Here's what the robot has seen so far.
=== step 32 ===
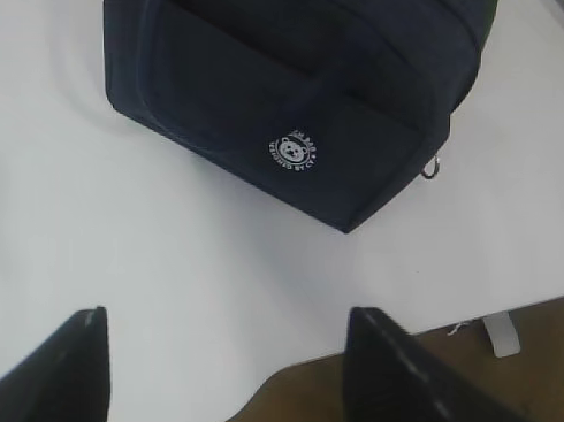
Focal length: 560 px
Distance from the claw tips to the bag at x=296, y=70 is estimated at 25.1 centimetres.
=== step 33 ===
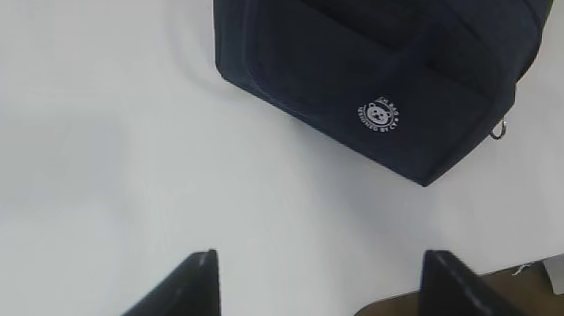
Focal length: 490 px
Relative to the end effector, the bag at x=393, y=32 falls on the right.
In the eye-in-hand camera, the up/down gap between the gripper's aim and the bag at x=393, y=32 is 3.5 centimetres up.
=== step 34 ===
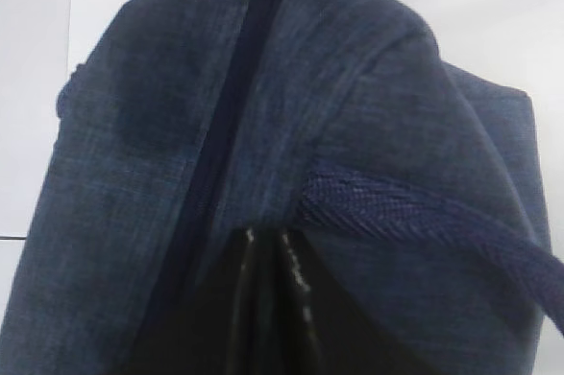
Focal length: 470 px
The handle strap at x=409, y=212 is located 4.2 centimetres from the end effector's fingertips.
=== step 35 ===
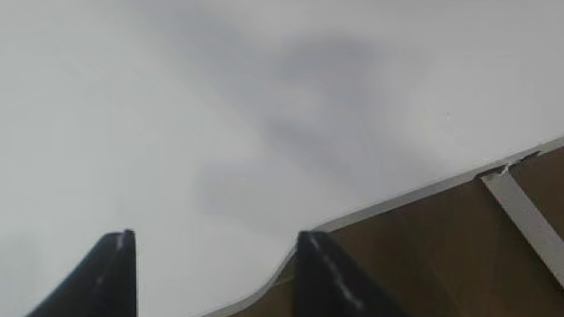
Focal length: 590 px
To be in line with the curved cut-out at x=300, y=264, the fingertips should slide 1.5 centimetres to the right.
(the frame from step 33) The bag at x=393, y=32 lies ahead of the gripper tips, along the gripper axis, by 23.6 centimetres.
